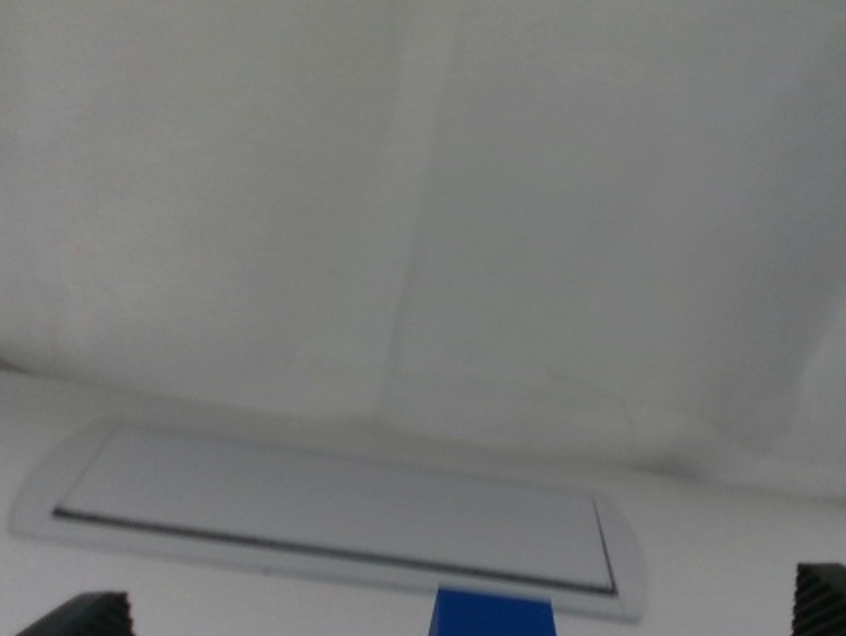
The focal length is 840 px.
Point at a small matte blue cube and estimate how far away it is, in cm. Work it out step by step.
Location: (487, 625)
Edge pixels: (431, 623), (554, 623)
Size in the image = 554 - 431 = 123 px
Real size ≈ 5.1 cm
Depth = focal length * real size / size in the image = 840 * 5.1 / 123 = 34.8 cm
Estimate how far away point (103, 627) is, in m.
0.10
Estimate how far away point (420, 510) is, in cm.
49.5
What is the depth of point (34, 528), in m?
0.41
